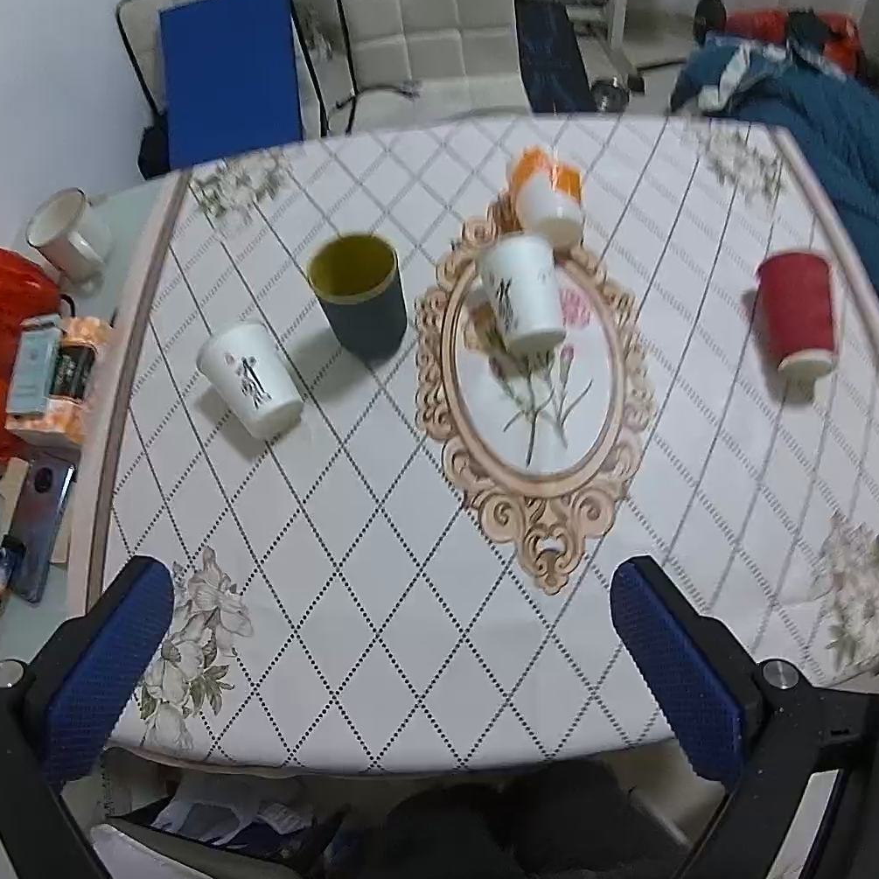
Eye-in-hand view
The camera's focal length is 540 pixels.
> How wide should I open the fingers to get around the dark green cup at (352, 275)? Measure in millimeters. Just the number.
63
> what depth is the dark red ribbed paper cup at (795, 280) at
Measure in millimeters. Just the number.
376
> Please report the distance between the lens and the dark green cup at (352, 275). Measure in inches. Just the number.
16.8
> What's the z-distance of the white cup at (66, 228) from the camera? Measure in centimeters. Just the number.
51.5
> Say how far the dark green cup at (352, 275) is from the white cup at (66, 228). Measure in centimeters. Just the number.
36.5
